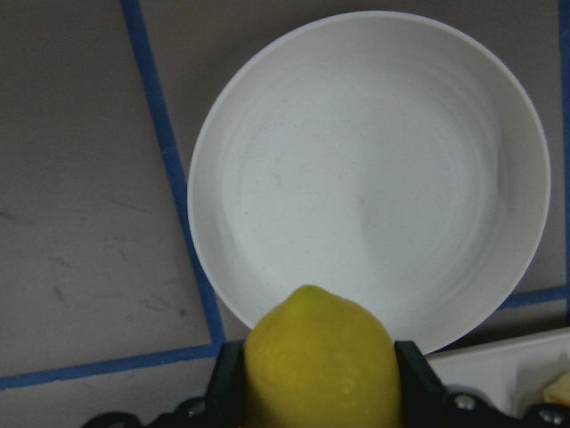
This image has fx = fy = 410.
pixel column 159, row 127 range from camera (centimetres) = 25.6
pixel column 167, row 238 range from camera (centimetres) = 27.6
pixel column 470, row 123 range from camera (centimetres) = 25.5
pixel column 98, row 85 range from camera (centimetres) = 24.9
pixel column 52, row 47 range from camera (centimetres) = 24.3
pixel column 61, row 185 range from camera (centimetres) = 26.5
